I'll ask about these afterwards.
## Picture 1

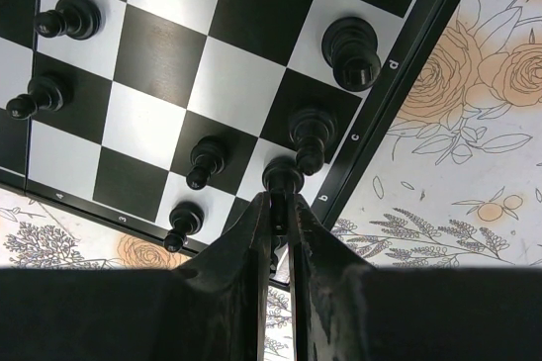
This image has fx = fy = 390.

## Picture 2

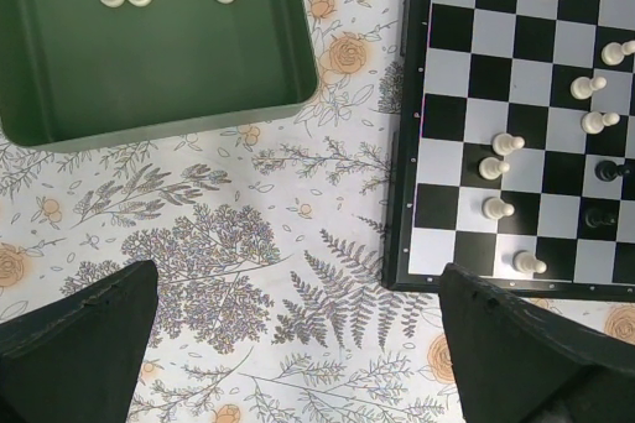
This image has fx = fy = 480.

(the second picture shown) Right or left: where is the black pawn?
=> right
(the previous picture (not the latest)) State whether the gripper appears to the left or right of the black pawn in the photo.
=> right
